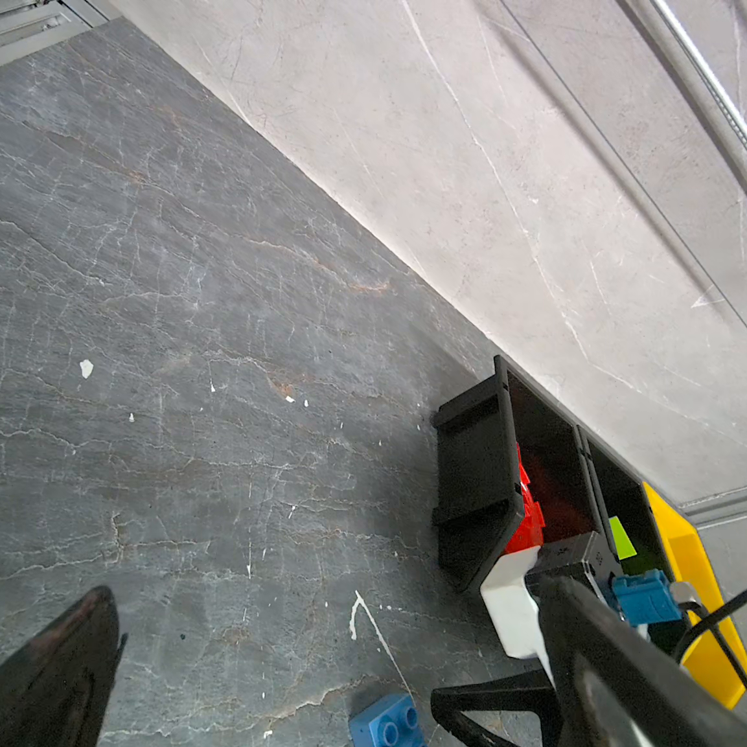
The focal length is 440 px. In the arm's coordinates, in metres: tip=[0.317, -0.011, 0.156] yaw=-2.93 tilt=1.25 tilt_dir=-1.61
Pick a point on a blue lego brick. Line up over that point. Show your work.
Blue lego brick: pixel (386, 733)
Where the gripper would land: (127, 694)
Gap right in the image ≈ 0.128 m
Gap up in the image ≈ -0.010 m
Image right, in the arm's axes = (cos(yaw), sin(yaw)) = (cos(-2.93), sin(-2.93)) = (-0.978, -0.210)
Image up, in the arm's axes = (-sin(yaw), cos(yaw)) = (0.210, -0.978)
Move = gap right × image right + gap up × image up = 0.128 × (-0.978, -0.210) + (-0.010) × (0.210, -0.978) = (-0.127, -0.017) m
New position = tip + move = (0.317, -0.011) + (-0.127, -0.017) = (0.190, -0.028) m
Distance to move = √((-0.127)² + (-0.017)²) = 0.128 m
Lined up before moving (within 0.02 m)? 0.128 ≥ 0.02, so no
